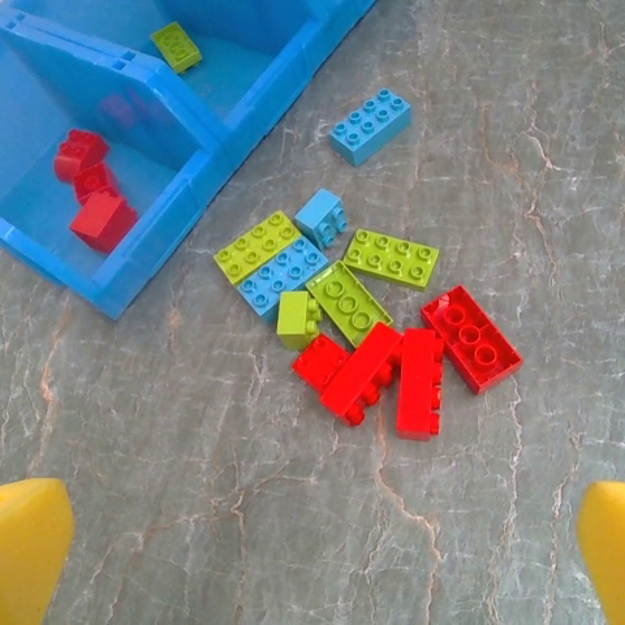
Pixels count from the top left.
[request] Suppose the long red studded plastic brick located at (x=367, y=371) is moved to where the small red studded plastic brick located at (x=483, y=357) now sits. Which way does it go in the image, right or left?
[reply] right
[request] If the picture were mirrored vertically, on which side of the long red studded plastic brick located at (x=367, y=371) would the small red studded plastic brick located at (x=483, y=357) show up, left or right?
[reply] right
